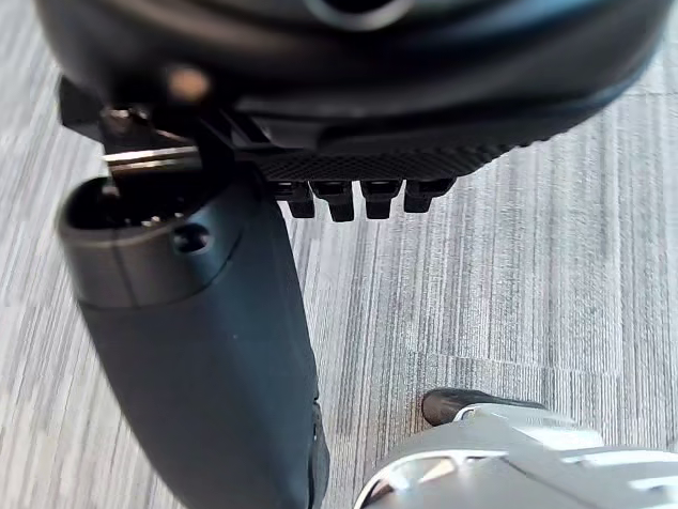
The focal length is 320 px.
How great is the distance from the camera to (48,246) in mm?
927

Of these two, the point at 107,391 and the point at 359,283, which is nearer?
the point at 359,283

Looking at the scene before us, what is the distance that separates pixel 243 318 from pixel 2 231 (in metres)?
1.46

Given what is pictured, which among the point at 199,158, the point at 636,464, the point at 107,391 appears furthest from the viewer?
the point at 107,391

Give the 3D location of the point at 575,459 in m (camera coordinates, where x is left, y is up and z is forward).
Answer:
(-0.104, -0.090, 0.137)

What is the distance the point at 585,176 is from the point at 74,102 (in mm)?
654

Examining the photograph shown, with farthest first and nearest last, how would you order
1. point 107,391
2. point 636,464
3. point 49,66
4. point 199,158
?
point 49,66, point 107,391, point 636,464, point 199,158

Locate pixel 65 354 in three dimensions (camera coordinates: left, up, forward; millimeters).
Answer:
(677, -248, 797)

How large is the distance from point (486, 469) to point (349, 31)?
0.17 m

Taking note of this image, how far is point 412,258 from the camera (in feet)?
1.89

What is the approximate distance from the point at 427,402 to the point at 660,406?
322 millimetres

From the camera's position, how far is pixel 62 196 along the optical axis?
0.96 m

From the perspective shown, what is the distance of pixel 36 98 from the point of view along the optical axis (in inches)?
45.80

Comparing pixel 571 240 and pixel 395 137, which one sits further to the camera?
pixel 571 240

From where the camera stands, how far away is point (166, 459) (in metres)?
0.06

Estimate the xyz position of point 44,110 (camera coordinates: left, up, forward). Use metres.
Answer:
(1.021, 0.498, 1.120)

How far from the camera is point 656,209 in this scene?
480 millimetres

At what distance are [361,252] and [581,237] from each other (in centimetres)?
35.6

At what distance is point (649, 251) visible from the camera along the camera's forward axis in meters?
0.47

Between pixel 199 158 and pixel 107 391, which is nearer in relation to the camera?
pixel 199 158

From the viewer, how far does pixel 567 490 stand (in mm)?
105

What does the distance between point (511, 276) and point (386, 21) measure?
1.846ft

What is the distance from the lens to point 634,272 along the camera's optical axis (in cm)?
47.3
